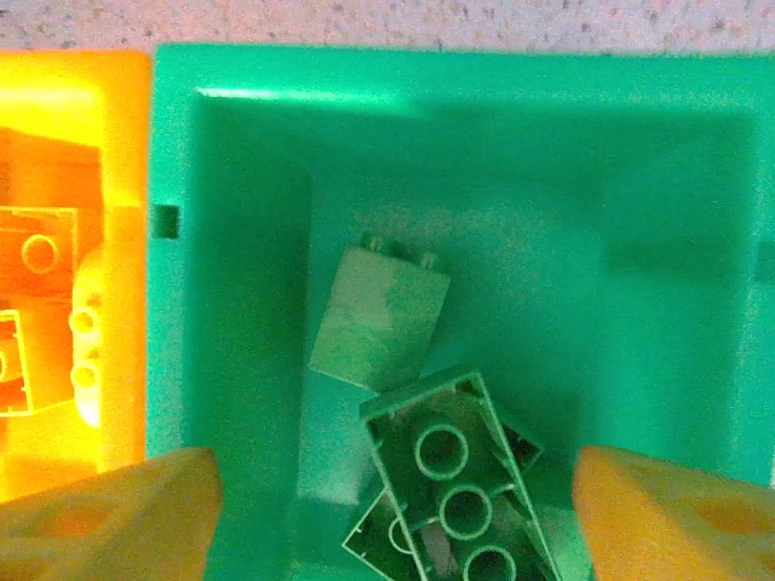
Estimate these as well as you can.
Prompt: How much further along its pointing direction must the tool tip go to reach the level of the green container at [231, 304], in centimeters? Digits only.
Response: 3.2

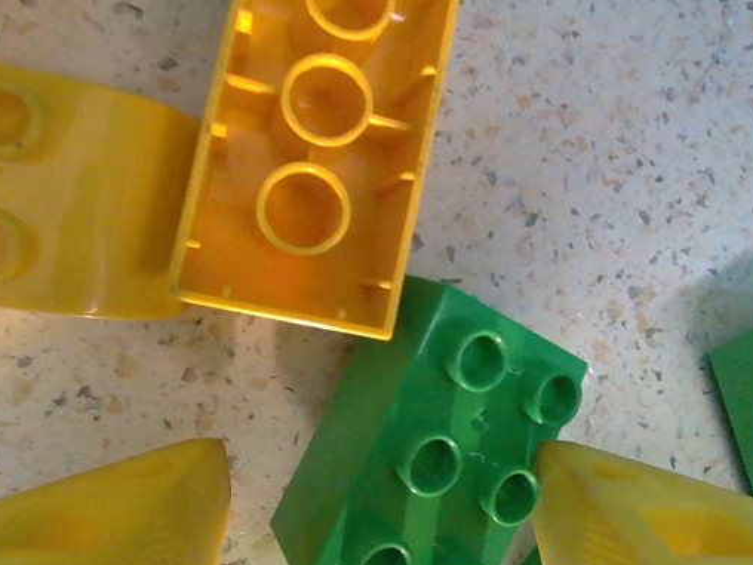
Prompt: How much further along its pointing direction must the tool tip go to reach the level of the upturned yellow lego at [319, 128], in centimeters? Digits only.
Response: 2.0

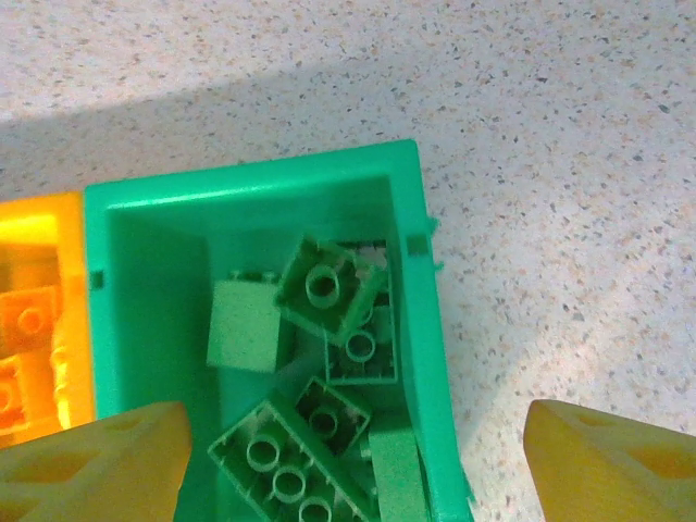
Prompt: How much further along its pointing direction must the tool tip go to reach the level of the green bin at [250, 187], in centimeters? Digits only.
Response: 7.3

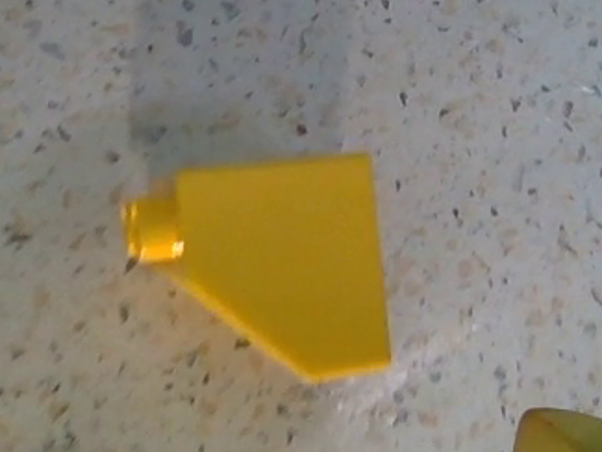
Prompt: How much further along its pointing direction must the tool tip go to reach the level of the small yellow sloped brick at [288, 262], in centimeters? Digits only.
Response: 1.8

